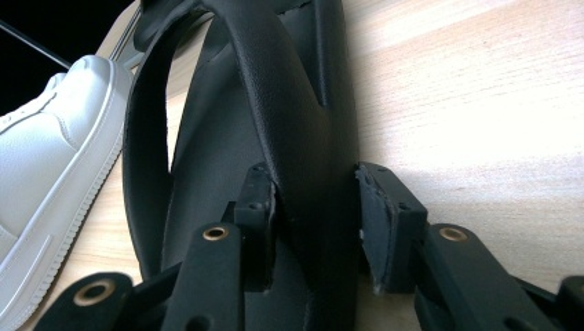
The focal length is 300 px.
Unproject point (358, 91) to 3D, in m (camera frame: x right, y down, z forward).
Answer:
(0.033, -0.036, 0.145)

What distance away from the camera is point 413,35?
13.9 cm

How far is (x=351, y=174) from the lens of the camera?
9.8cm

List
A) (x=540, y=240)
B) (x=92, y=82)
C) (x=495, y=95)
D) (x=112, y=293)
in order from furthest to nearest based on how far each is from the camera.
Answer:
(x=92, y=82), (x=495, y=95), (x=540, y=240), (x=112, y=293)

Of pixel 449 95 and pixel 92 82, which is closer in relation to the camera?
pixel 449 95

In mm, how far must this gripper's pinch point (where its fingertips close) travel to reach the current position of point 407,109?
52

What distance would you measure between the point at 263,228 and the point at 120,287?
0.104ft

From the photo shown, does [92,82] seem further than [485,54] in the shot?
Yes

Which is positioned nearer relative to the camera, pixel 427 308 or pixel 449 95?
pixel 427 308

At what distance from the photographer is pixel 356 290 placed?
88mm

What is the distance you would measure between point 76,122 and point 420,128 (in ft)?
0.966

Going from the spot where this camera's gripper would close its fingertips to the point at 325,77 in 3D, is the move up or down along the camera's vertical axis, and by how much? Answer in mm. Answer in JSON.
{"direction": "up", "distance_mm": 41}

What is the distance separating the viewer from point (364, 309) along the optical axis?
3.43 inches

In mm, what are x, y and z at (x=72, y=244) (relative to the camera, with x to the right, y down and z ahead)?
(-194, 69, 263)

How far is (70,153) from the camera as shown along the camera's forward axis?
0.265m

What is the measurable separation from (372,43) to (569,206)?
0.355ft

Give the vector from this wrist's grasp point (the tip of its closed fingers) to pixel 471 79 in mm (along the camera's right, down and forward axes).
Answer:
(60, -41, 1)

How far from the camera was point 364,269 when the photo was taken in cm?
9.3

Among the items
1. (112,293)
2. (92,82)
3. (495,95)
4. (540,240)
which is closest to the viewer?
(112,293)

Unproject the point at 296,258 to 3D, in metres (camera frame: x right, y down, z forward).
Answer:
(0.002, 0.026, 0.083)

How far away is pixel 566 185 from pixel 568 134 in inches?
0.64

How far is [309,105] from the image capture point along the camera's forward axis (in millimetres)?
94

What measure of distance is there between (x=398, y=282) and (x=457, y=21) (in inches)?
4.51

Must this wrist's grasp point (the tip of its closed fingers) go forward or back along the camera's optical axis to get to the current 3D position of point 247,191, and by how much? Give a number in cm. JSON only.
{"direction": "back", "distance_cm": 3.0}

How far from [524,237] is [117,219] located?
252 mm

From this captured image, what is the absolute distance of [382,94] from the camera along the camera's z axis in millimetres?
135

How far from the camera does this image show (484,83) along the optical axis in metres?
0.109
